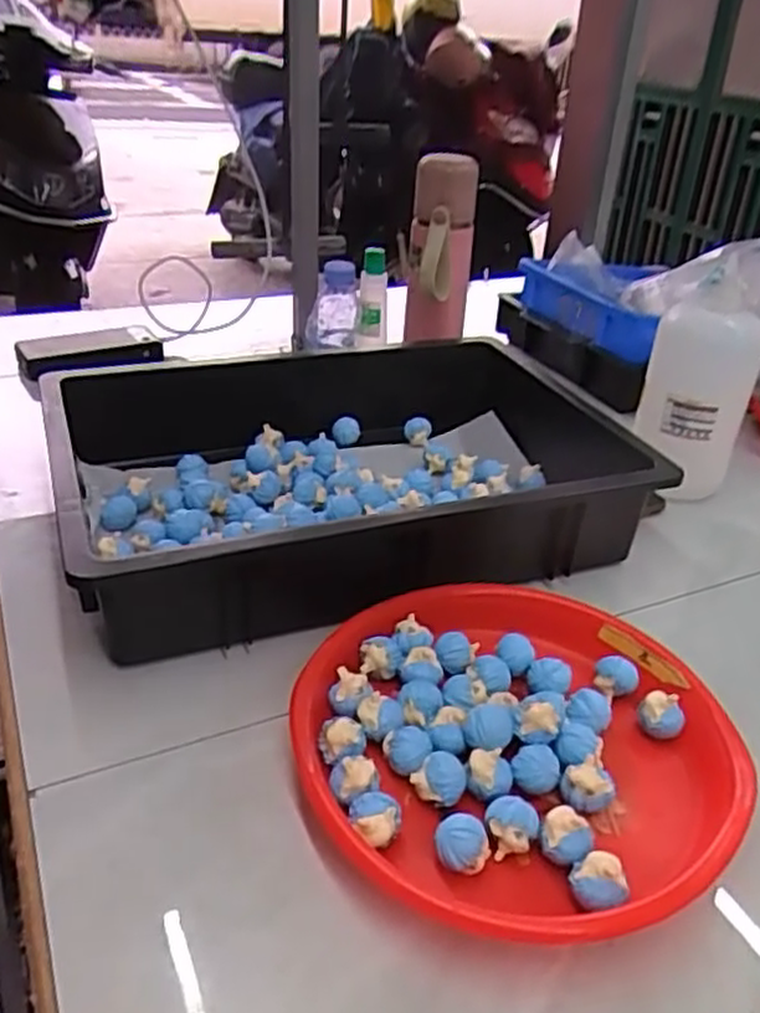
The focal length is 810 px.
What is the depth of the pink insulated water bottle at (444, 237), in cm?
85.5
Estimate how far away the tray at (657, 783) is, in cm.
47.9
